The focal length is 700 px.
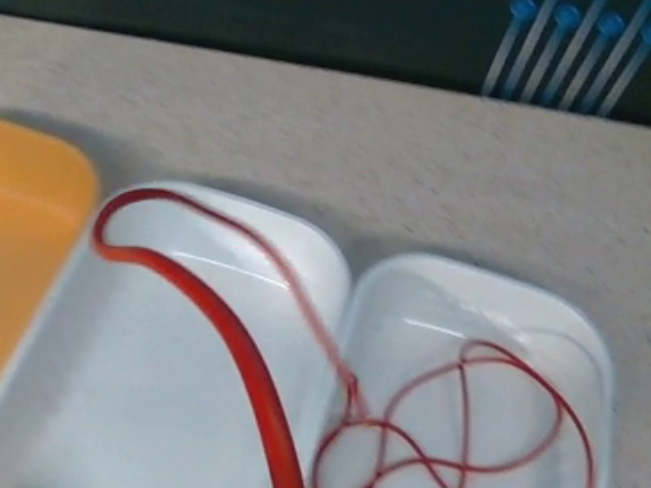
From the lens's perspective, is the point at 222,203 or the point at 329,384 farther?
the point at 222,203

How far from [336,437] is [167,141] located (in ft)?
0.888

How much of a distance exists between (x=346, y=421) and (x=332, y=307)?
0.073 m

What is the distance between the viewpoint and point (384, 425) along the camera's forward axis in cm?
43.5

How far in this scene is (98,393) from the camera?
421 mm

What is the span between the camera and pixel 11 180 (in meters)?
0.485

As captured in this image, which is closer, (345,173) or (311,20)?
(345,173)

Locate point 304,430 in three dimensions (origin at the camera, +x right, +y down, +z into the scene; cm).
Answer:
(-1.2, 10.1, 36.8)

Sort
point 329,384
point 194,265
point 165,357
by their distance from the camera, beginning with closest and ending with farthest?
1. point 329,384
2. point 165,357
3. point 194,265

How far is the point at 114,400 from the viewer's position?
421mm

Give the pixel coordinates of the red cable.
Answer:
(282, 471)

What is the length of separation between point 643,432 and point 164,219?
0.354 meters

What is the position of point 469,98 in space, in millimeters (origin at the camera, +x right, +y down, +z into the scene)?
(127, -128, 635)

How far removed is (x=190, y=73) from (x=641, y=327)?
41.3 cm

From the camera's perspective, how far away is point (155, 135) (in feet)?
1.816

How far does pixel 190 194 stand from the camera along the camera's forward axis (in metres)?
0.448

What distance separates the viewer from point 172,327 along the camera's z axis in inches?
17.93

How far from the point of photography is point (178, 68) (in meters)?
0.601
